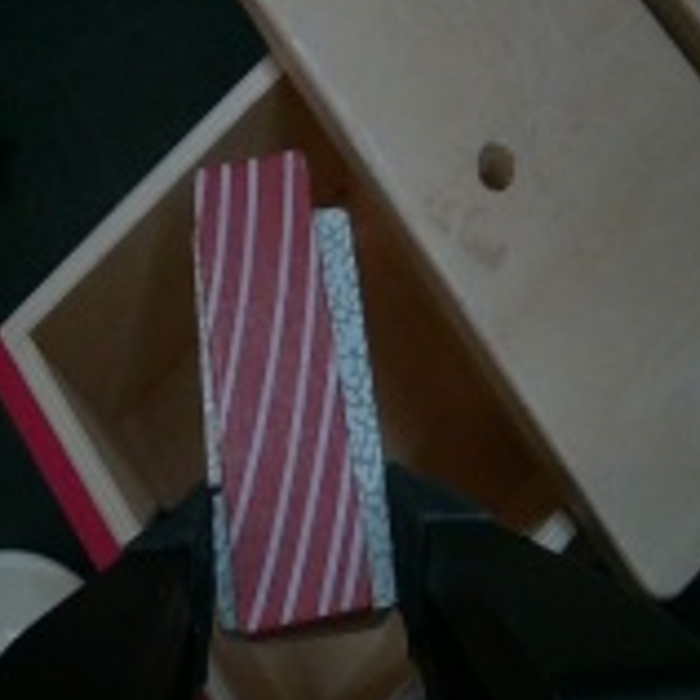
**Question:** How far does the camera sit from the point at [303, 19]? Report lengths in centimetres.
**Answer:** Maybe 16.2 cm.

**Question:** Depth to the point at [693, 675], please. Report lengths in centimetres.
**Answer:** I'd say 7.8 cm.

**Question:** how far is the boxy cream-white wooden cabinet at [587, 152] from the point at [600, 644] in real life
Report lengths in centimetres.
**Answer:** I'd say 10.1 cm.

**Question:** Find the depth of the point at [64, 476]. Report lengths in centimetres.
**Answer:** It's about 14.9 cm away.

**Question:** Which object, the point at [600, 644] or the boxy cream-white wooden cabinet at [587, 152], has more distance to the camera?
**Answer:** the boxy cream-white wooden cabinet at [587, 152]

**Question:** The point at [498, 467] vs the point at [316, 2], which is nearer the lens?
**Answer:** The point at [316, 2] is nearer.

